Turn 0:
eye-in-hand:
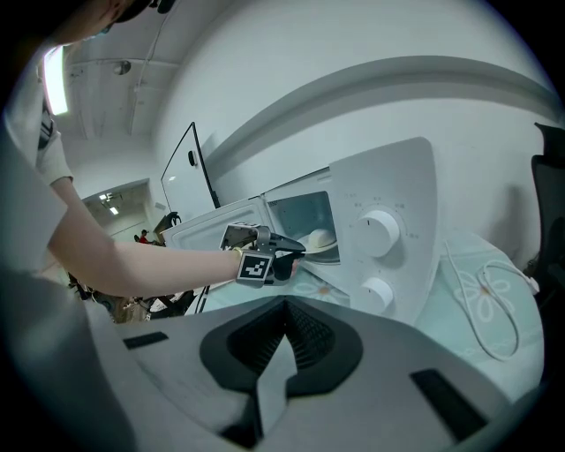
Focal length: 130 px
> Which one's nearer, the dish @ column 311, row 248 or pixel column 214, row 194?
the dish @ column 311, row 248
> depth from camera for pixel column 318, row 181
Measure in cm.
about 20.3 centimetres
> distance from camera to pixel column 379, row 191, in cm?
about 9.5 centimetres
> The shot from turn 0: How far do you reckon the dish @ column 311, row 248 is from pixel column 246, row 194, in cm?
about 87.8 centimetres
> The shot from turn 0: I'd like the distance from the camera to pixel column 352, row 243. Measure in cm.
about 14.2 centimetres
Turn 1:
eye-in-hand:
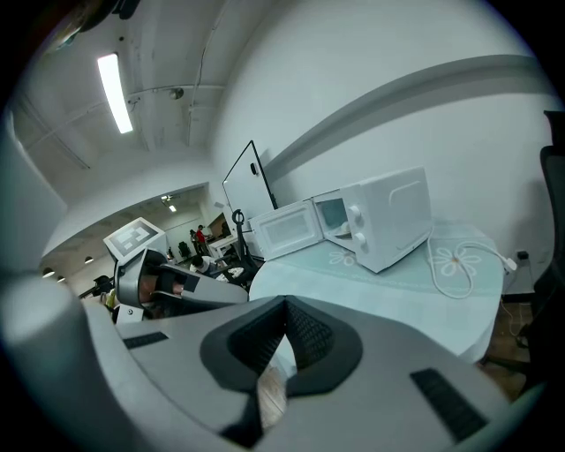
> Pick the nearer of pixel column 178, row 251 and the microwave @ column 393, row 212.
the microwave @ column 393, row 212
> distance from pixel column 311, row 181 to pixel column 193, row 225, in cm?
about 478.9 centimetres
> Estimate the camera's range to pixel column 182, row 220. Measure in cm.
about 414.9 centimetres
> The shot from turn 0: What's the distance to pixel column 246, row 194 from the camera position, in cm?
about 108.2 centimetres
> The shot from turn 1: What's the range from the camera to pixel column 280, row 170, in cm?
about 140.9 centimetres
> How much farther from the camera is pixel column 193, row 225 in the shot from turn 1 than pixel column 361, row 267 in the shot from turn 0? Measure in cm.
422.1 centimetres
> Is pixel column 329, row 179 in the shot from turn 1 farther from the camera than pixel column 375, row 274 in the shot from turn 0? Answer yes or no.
yes
